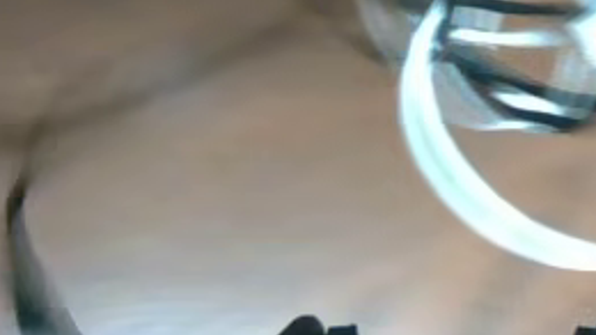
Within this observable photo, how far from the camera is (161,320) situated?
0.279 meters

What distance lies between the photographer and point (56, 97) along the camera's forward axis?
0.272m

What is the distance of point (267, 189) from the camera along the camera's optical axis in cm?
28.8

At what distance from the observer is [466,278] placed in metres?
0.306

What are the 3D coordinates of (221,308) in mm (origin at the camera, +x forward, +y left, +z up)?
(284, 25, -50)

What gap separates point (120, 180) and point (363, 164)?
0.287ft

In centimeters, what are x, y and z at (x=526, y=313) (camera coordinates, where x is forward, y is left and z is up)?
(31.2, -9.7, -6.3)

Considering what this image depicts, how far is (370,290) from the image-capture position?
0.972 feet

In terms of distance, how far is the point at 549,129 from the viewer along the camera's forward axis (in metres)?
0.316

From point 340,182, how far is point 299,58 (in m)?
0.050

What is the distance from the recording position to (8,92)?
269mm

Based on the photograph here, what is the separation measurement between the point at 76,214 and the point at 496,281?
0.532 feet

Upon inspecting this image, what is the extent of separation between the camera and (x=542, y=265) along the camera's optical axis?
0.314 metres

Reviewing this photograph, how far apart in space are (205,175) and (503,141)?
123 millimetres

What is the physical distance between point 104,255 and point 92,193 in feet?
0.070

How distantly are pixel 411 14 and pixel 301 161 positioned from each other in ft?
0.247

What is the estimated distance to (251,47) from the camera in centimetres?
28.7

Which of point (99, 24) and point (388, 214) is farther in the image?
point (388, 214)

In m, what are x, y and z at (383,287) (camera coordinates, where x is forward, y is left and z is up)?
(0.298, -0.034, -0.047)

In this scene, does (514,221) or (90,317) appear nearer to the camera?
(90,317)

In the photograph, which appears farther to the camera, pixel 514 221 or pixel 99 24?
pixel 514 221
